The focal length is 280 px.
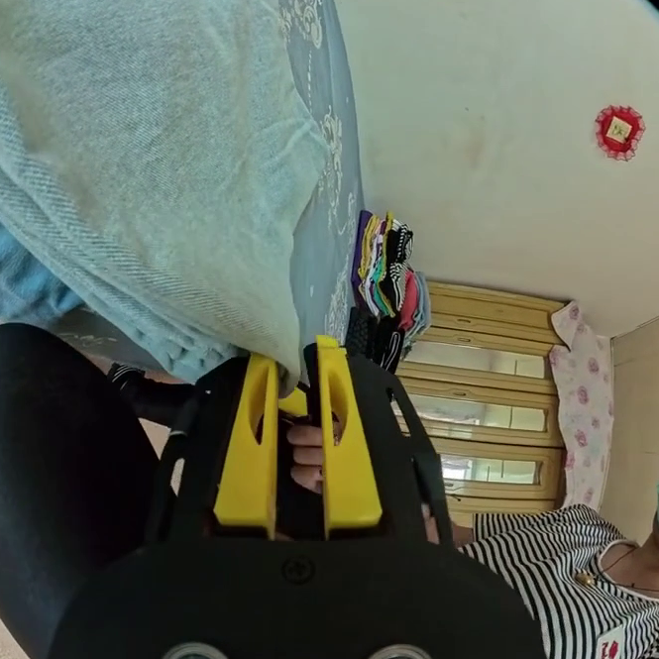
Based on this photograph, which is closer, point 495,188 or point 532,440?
point 495,188

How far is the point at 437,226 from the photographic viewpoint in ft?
4.23

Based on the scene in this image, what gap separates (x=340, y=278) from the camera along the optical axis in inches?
30.55

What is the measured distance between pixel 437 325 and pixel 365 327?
2.771 feet

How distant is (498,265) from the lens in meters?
1.45

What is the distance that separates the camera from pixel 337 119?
56.6cm

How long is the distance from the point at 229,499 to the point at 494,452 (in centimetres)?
187.2

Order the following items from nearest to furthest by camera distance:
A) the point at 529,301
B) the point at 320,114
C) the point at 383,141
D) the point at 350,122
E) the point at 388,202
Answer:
the point at 320,114 → the point at 350,122 → the point at 383,141 → the point at 388,202 → the point at 529,301

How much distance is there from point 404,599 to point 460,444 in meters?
1.77

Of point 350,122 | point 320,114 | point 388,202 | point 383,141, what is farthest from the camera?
point 388,202

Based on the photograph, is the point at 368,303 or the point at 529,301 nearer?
the point at 368,303

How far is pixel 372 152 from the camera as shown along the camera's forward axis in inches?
37.26

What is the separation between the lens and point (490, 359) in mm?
1589

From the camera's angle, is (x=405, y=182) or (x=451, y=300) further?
(x=451, y=300)

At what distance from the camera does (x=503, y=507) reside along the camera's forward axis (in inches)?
51.52

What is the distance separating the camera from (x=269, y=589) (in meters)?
0.04

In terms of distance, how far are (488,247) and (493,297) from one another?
45.8 cm

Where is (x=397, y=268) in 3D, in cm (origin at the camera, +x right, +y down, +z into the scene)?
(25.6, -23.0, 102.0)

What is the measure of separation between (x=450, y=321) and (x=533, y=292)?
2.137 ft

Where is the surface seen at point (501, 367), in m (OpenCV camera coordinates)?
(1.087, 0.207, 1.563)

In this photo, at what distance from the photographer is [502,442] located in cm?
145.4

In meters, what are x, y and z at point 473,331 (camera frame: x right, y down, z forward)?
(0.893, -0.005, 1.617)

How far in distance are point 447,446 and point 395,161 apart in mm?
1507
